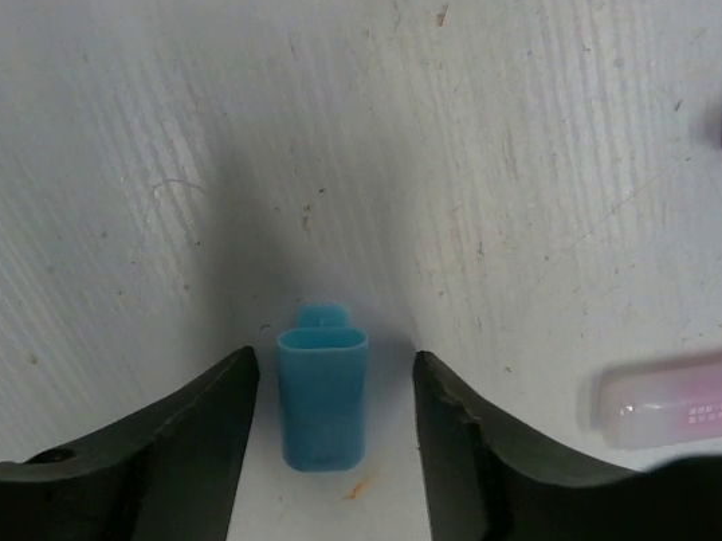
**Question:** Say the depth of the pink marker seen at [691, 399]. Measure in cm. Just the number.
**Answer:** 15.0

**Question:** Say the depth of the blue cap seen at [322, 403]. Measure in cm. Just the number.
**Answer:** 13.7

**Question:** Tell me how wide the blue cap seen at [322, 403] is. Measure in cm. Just the number.
**Answer:** 2.2

**Question:** Along whichever side is longest, how long is the blue cap seen at [322, 403] (cm)? Just the number.
**Answer:** 4.6

